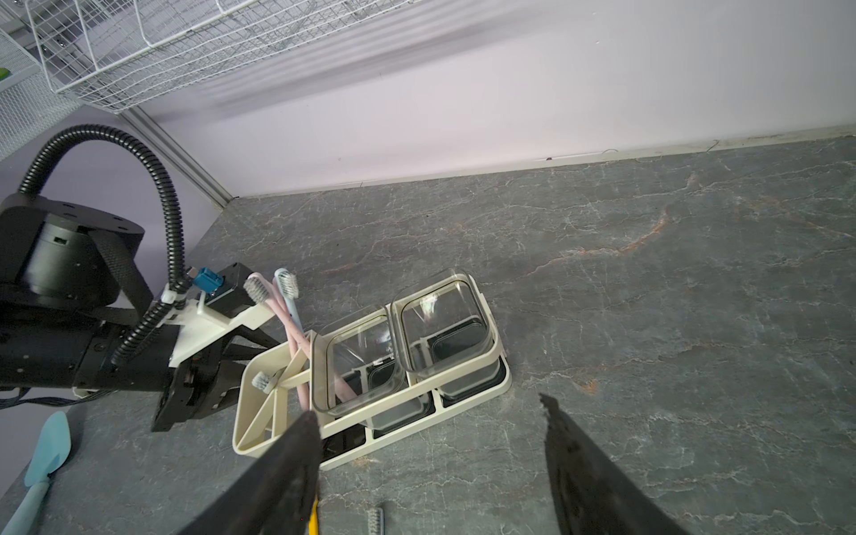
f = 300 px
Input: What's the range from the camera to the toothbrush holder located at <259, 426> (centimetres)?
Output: 25.9 cm
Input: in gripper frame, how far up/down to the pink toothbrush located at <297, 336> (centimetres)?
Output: 8.8 cm down
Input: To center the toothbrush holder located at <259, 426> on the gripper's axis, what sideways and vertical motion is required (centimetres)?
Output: 14.9 cm to the left; 14.9 cm down
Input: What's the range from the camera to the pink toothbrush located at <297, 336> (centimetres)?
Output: 26.6 cm
